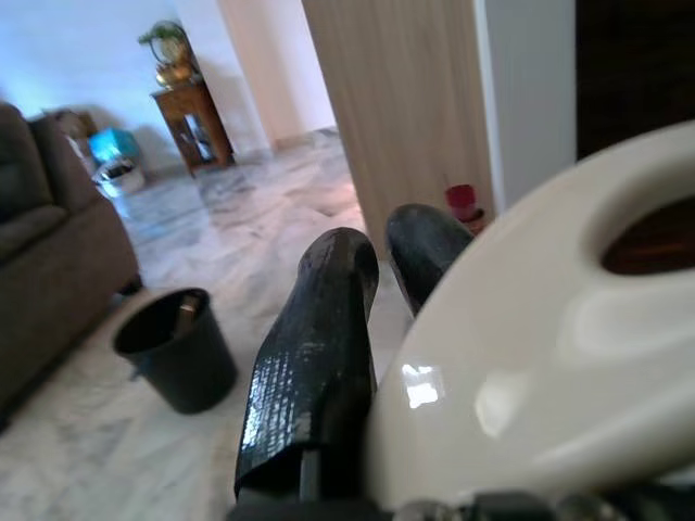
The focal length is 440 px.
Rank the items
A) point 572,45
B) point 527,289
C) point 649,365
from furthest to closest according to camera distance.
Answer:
point 572,45 > point 527,289 > point 649,365

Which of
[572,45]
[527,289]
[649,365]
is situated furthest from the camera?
[572,45]

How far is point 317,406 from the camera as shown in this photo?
9.5cm

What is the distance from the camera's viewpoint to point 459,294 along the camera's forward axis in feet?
0.31

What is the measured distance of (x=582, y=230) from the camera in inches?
3.34

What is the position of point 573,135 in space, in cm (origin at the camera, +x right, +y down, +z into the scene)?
(45.5, -23.8, 87.9)

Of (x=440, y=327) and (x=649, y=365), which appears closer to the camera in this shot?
(x=649, y=365)

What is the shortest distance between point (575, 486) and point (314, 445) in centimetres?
4.6

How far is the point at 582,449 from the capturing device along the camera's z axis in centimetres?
6.2

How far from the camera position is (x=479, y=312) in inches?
3.42

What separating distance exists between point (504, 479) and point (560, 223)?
0.05 m

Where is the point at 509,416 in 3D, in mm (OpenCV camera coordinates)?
(26, 26, 71)

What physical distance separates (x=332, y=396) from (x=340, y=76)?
4.312 ft

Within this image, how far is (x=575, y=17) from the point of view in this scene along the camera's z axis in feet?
2.68

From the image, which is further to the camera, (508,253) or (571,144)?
(571,144)

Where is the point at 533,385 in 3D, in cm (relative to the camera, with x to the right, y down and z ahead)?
(3.0, 2.2, 7.1)

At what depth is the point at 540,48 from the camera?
32.88 inches

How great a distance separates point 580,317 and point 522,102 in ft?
2.99

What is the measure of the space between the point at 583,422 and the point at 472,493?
0.068ft

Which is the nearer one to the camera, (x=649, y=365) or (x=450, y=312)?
(x=649, y=365)

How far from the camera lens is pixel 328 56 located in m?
1.27

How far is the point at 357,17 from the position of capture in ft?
3.89
